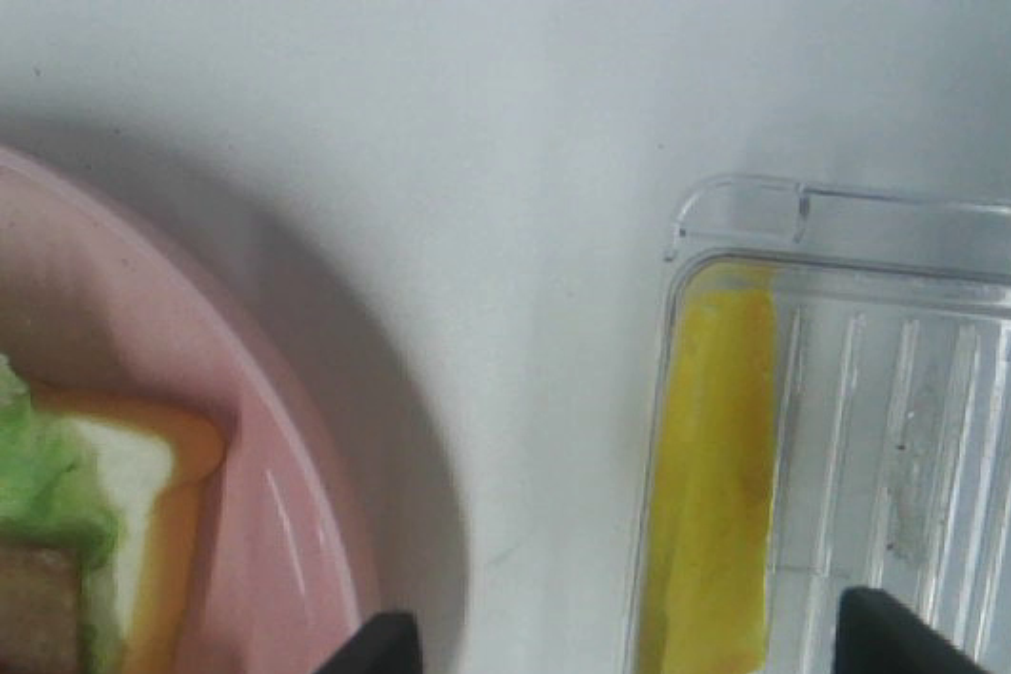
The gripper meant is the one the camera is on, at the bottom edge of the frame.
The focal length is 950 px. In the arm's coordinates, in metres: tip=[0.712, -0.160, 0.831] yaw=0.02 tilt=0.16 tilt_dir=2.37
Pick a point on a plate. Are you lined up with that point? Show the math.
Plate: pixel (107, 309)
Spot straight below the gripper: (646, 472)
Offset right in the picture ≈ -0.113 m
Offset up in the picture ≈ 0.032 m
Picture right, in the arm's axes = (cos(yaw), sin(yaw)) = (cos(0.02), sin(0.02)) = (1.000, 0.020)
Picture up, in the arm's axes = (-sin(yaw), cos(yaw)) = (-0.020, 1.000)
Move = offset right × picture right + offset up × picture up = -0.113 × (1.000, 0.020) + 0.032 × (-0.020, 1.000) = (-0.114, 0.030) m
Goal = tip + move = (0.712, -0.160) + (-0.114, 0.030) = (0.598, -0.130) m
Length of the move = √((-0.114)² + 0.030²) = 0.118 m
Lined up (within 0.02 m)? 0.118 ≥ 0.02, so no
